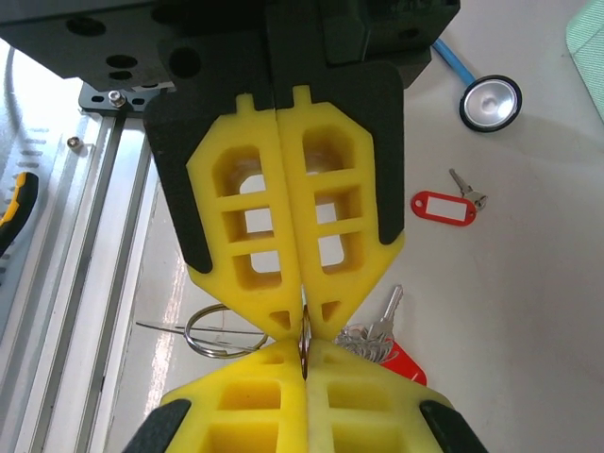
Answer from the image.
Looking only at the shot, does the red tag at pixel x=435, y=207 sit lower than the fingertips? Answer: No.
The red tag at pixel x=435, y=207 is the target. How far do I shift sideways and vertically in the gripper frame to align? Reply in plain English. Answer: In the end effector's frame, pointing the fingers straight at the red tag at pixel x=435, y=207 calls for a shift of 4.0 in right and 1.7 in down.
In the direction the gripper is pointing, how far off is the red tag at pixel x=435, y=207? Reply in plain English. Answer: For the fingertips to be even with the red tag at pixel x=435, y=207, the arm must advance 7.7 in.
